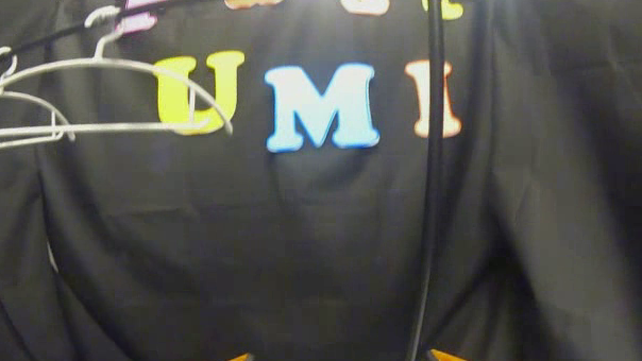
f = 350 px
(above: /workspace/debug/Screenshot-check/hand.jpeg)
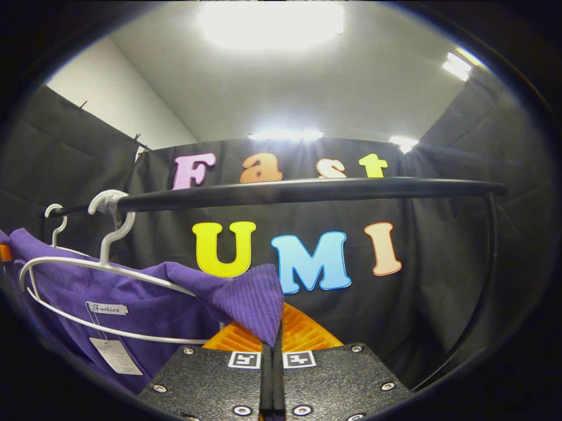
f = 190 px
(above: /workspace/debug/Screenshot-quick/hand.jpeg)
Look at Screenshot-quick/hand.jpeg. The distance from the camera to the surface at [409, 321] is 62.7 cm.
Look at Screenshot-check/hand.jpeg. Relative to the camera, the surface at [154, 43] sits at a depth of 105.0 cm.
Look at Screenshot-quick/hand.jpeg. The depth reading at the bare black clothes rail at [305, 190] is 12.8 cm.
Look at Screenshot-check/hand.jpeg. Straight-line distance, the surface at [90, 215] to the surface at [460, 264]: 132.0 cm.
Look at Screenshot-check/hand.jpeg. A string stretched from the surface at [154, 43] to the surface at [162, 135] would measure 41.8 cm.
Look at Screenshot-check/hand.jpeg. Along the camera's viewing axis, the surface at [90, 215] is 95.7 cm out.
